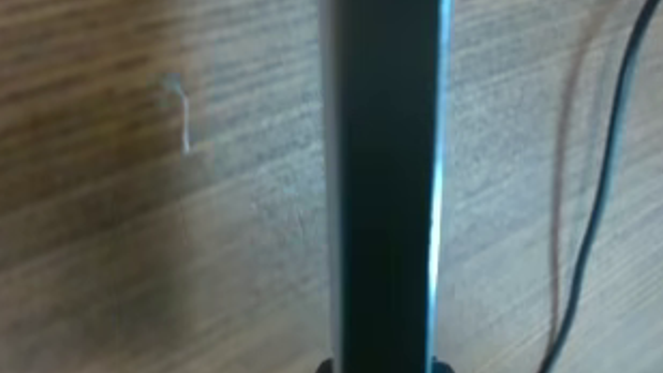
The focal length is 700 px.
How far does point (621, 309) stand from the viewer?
33.1 centimetres

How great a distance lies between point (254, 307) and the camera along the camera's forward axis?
16.8 cm

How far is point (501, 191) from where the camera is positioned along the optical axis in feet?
0.698

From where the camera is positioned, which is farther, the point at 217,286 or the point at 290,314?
the point at 290,314

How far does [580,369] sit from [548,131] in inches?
6.75

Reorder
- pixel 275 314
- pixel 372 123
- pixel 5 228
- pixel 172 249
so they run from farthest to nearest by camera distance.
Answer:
pixel 275 314
pixel 172 249
pixel 5 228
pixel 372 123

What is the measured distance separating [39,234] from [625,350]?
1.080 feet

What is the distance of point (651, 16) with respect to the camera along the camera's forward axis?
220mm

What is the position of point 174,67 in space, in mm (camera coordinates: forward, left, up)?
(125, 27, 21)

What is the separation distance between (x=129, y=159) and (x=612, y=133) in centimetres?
17.2

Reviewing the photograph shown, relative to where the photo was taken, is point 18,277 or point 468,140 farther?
point 468,140

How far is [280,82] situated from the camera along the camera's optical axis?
14.1 cm

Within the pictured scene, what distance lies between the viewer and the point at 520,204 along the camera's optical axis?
0.224 meters

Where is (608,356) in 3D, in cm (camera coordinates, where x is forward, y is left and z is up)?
(35.2, -14.3, -8.8)

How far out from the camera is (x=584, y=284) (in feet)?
0.946

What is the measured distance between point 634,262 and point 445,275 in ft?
0.476

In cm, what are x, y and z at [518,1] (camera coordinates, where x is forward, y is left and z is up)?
(17.4, -4.8, 4.8)

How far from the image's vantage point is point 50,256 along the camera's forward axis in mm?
128

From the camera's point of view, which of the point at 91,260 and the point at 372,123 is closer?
the point at 372,123

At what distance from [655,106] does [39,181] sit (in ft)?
0.712

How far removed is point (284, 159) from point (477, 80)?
0.196 feet

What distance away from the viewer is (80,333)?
141 mm

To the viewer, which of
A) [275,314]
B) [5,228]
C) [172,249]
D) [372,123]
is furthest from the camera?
[275,314]
